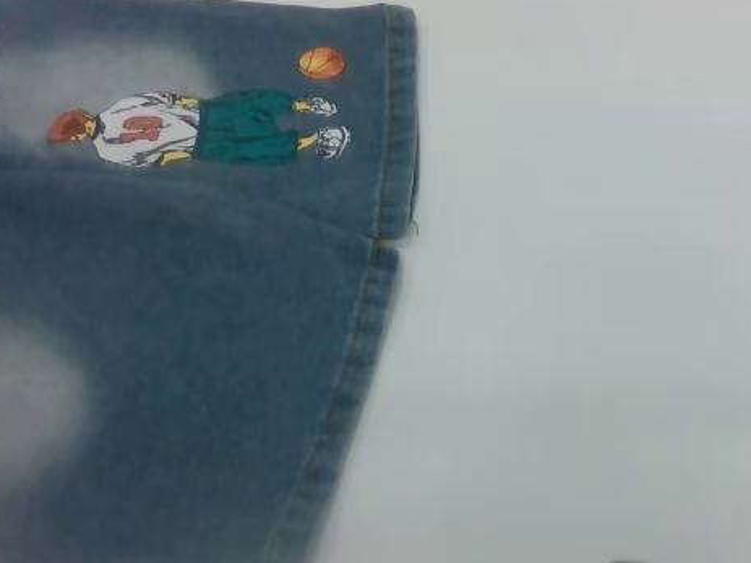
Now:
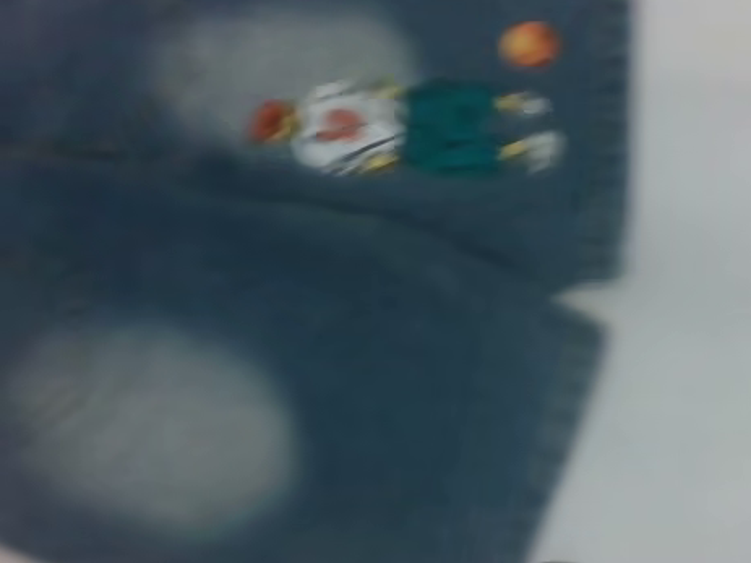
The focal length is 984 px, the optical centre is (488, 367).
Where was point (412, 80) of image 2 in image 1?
[211, 93]
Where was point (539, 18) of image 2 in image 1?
[329, 45]
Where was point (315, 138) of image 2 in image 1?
[115, 140]
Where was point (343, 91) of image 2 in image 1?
[143, 103]
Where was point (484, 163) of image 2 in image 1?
[281, 153]
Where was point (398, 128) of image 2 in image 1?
[196, 130]
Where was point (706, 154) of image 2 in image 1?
[485, 139]
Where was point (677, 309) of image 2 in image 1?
[469, 255]
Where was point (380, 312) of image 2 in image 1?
[181, 270]
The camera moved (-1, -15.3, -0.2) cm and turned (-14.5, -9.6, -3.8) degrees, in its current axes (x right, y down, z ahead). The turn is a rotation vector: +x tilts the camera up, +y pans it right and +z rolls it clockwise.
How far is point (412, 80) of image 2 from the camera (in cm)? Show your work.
In image 1: (211, 93)
Lens distortion: small
Corrected for the turn = (211, 93) rotated by (14.5, 9.6, 3.8) degrees = (391, -203)
Parallax in y = -203 - 80 = -283 px
Pixels from centre = -203 - 367 = -570 px
Depth = (focal length · move down - pixels from centre · move ahead) / parallax = (984 · (-15.3) - (-570) · (-0.2)) / (-283) = (-15055.2 - 114) / (-283) = -15169.2 / (-283) = 53.6 cm
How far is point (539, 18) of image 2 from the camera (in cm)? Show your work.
In image 1: (329, 45)
Lens distortion: small
Corrected for the turn = (329, 45) rotated by (14.5, 9.6, 3.8) degrees = (519, -263)
Parallax in y = -263 - 18 = -281 px
Pixels from centre = -263 - 367 = -630 px
Depth = (focal length · move down - pixels from centre · move ahead) / parallax = (984 · (-15.3) - (-630) · (-0.2)) / (-281) = (-15055.2 - 126) / (-281) = -15181.2 / (-281) = 54.0 cm
